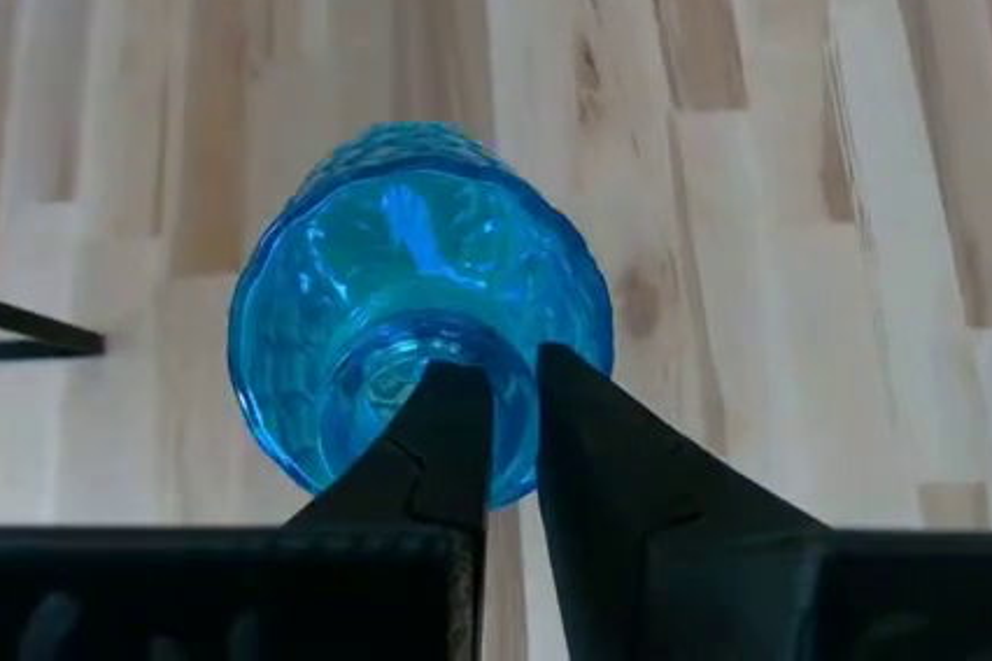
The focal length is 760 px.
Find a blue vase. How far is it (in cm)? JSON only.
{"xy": [422, 264], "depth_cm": 11.6}
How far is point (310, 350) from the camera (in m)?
0.12
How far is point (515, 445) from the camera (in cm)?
9.7
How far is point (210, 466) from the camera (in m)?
0.36
